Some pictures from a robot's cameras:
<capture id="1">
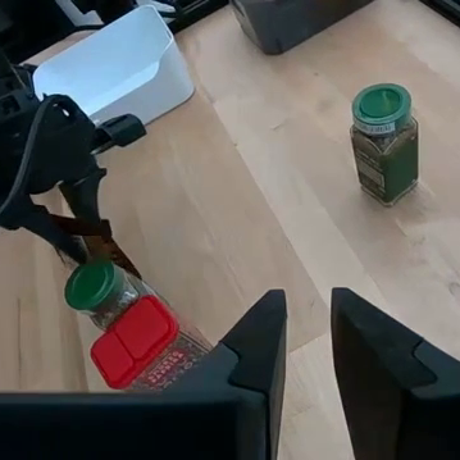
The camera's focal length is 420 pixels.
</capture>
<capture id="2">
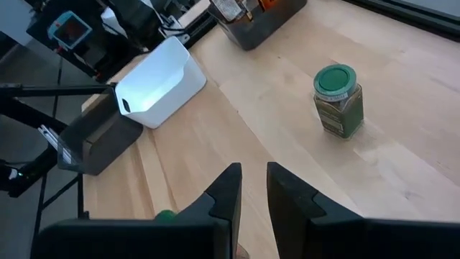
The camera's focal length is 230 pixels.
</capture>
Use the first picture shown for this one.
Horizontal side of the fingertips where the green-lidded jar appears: right
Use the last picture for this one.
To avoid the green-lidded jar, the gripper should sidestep left.
